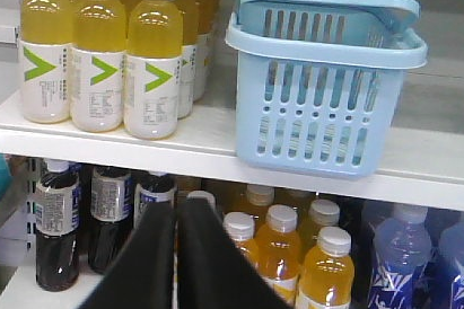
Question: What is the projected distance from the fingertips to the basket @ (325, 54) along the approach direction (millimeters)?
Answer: About 406 mm.

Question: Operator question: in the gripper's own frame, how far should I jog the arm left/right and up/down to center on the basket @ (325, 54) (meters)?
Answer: Move the gripper 0.153 m to the right and 0.083 m down.

